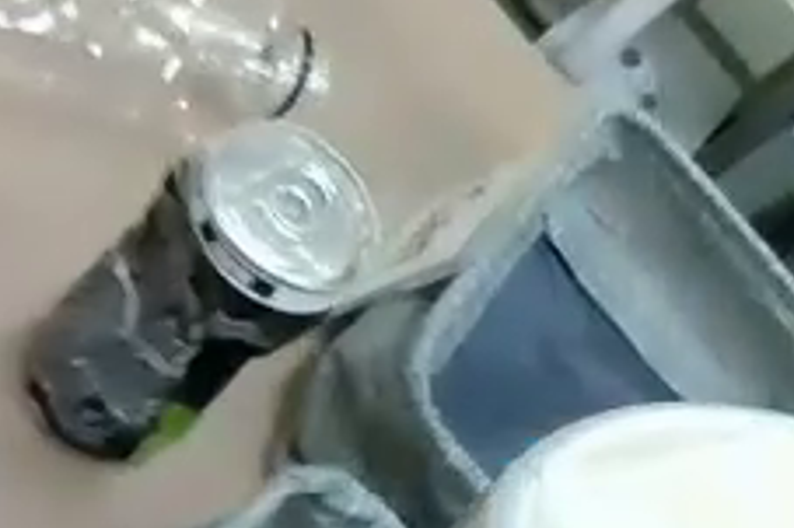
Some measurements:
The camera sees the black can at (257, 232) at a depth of 0.328 m.
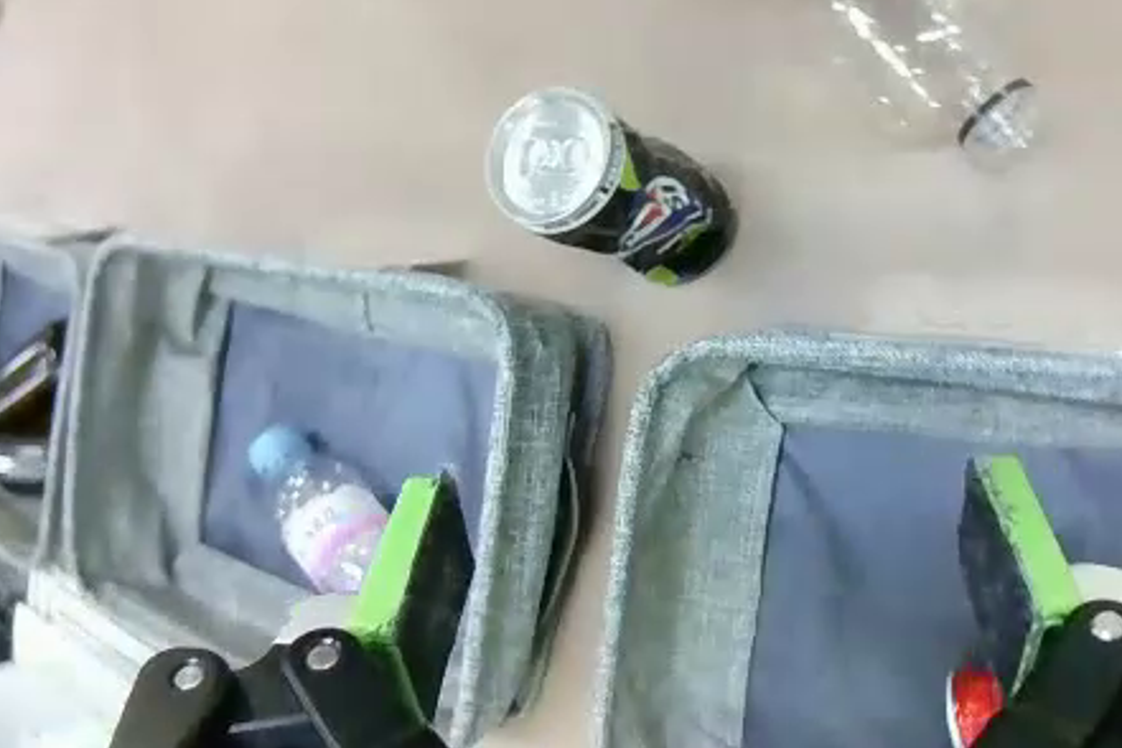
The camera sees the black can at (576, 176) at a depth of 0.330 m.
